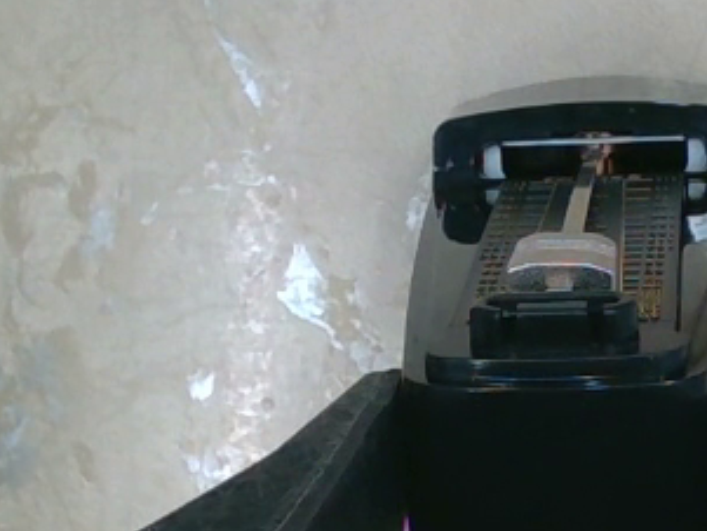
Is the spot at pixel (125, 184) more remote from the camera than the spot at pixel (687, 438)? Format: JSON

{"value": true}

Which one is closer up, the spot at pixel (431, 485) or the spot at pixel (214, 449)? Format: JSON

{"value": "spot at pixel (431, 485)"}

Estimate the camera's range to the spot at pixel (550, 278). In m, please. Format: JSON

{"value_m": 0.134}

